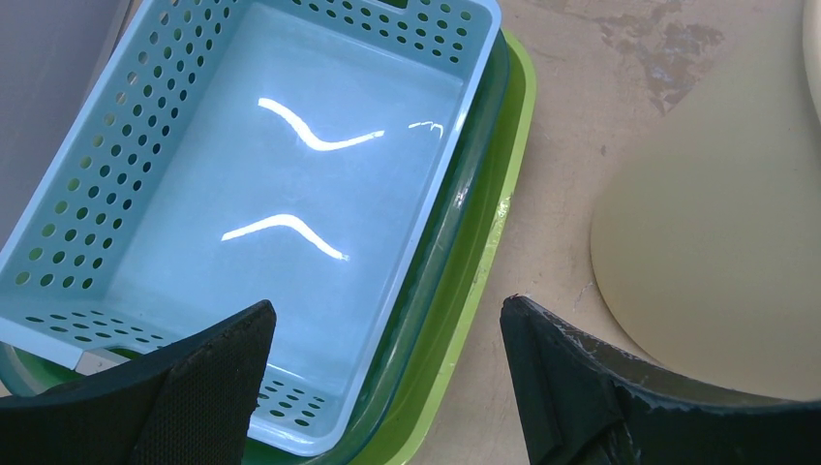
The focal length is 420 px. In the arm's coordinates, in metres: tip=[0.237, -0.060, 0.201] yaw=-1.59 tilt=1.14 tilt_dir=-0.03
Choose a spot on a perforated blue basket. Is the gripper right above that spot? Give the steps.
Perforated blue basket: pixel (237, 189)
Going straight down, the gripper lands at: (398, 331)
Gap right in the picture ≈ -0.127 m
Gap up in the picture ≈ 0.111 m
Picture right, in the arm's axes = (cos(yaw), sin(yaw)) = (cos(-1.59), sin(-1.59)) = (-0.019, -1.000)
Picture up, in the arm's axes = (-sin(yaw), cos(yaw)) = (1.000, -0.019)
Move = gap right * picture right + gap up * picture up = -0.127 * (-0.019, -1.000) + 0.111 * (1.000, -0.019) = (0.113, 0.125) m
New position = tip + move = (0.237, -0.060) + (0.113, 0.125) = (0.350, 0.065) m
Length of the move = sqrt(0.113^2 + 0.125^2) = 0.169 m
Lined up (within 0.02 m)? 0.169 >= 0.02, so no
